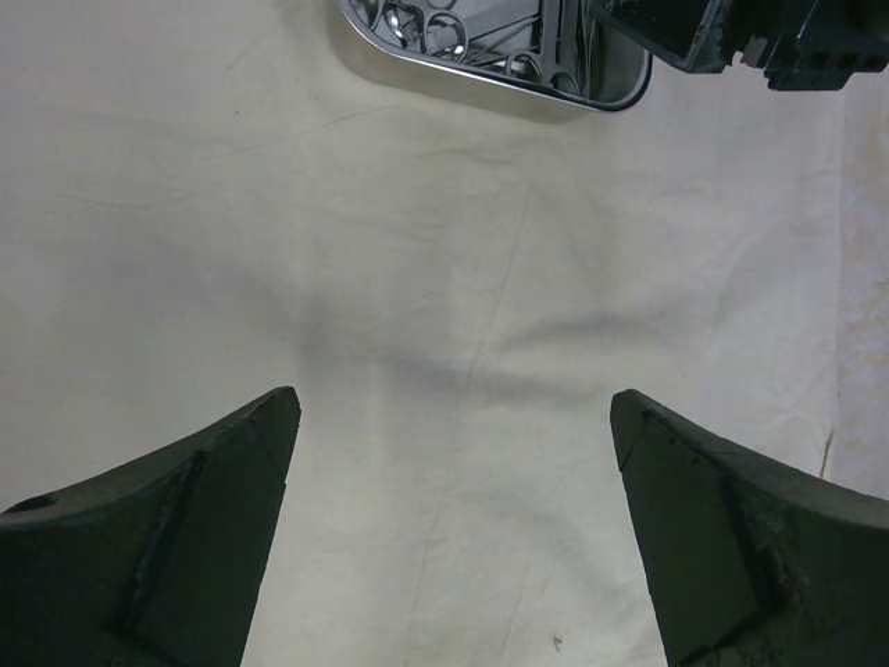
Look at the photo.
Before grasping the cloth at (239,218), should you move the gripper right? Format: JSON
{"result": false}
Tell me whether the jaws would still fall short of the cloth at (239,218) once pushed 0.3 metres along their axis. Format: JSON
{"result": false}
